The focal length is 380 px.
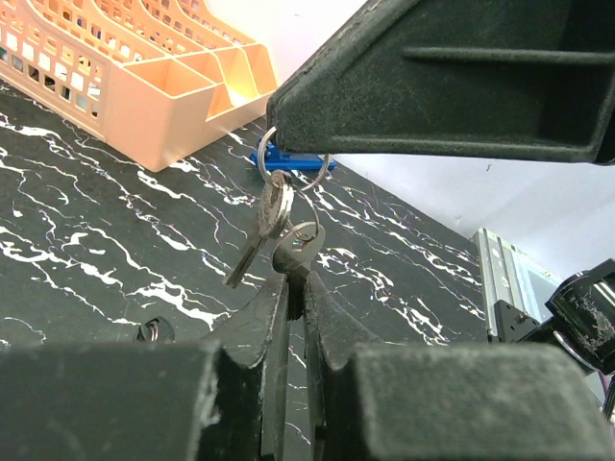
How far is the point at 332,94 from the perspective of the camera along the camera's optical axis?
87 mm

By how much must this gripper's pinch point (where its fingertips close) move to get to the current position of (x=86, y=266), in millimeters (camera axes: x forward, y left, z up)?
(137, 162, -7)

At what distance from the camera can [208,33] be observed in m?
0.552

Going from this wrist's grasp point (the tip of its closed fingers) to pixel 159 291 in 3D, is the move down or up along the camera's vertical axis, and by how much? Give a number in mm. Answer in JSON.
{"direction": "down", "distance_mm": 27}

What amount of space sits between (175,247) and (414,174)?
0.446 meters

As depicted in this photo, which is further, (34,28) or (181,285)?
(34,28)

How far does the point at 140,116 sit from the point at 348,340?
364 mm

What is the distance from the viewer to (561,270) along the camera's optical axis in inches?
25.69

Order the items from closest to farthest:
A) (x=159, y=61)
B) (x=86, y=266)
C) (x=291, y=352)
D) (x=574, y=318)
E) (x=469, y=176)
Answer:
(x=291, y=352) < (x=86, y=266) < (x=574, y=318) < (x=159, y=61) < (x=469, y=176)

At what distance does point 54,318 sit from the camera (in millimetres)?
248

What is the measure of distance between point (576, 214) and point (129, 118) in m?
0.661

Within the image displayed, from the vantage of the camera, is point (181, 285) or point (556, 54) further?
point (181, 285)

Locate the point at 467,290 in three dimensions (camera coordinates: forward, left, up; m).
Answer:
(0.497, -0.221, -0.076)

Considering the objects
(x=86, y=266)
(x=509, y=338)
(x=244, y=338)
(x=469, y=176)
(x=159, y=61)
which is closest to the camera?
(x=244, y=338)

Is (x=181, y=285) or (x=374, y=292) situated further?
(x=374, y=292)

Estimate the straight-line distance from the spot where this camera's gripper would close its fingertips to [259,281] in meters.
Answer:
0.207

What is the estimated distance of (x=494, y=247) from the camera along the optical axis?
24.88 inches

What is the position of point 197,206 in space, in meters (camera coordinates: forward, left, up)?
(0.392, 0.107, 0.028)

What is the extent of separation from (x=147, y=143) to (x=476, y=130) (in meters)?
0.360

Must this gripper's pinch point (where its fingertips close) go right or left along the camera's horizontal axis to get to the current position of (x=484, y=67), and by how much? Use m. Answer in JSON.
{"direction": "right", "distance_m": 0.047}

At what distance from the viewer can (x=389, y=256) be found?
0.477m

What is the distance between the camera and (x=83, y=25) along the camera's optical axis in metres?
0.439

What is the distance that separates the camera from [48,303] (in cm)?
25.3

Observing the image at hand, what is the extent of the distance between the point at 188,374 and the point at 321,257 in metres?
0.386

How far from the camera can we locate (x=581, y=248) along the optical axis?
62.3 centimetres

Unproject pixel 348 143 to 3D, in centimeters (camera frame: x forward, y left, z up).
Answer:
(9.1, -1.2, 2.2)
